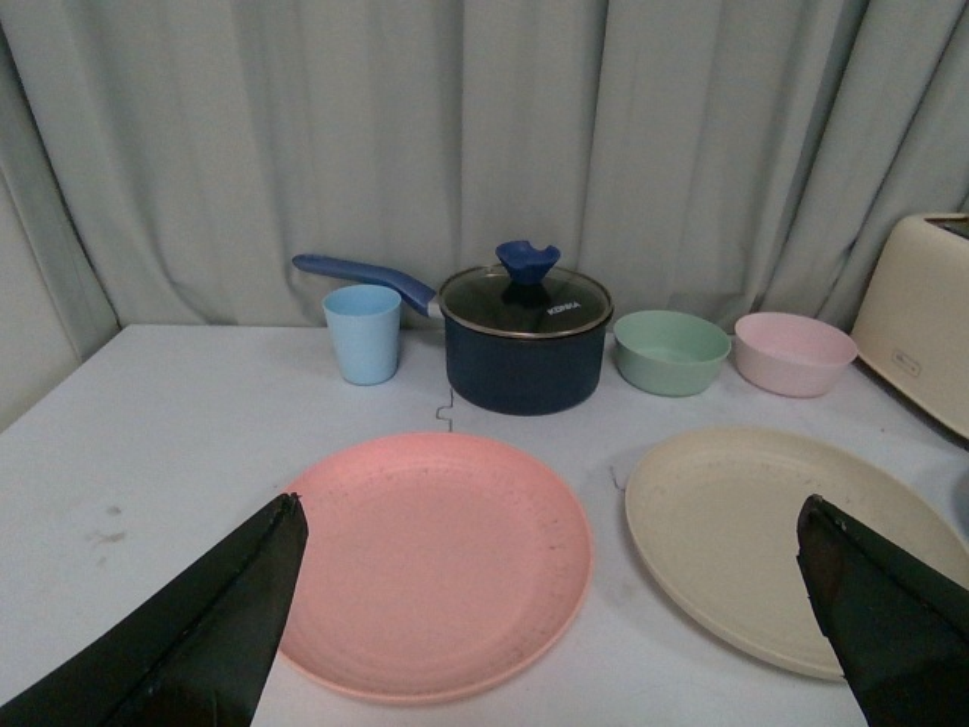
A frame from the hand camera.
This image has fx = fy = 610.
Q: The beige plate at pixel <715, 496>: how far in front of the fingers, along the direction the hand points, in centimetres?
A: 28.6 centimetres
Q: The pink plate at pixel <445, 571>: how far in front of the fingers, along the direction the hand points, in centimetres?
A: 21.1 centimetres
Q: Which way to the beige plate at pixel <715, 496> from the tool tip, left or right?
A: right
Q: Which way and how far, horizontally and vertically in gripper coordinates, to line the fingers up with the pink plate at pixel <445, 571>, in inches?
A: 1.4 inches to the left; 10.0 inches down
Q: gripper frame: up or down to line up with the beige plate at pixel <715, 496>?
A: down
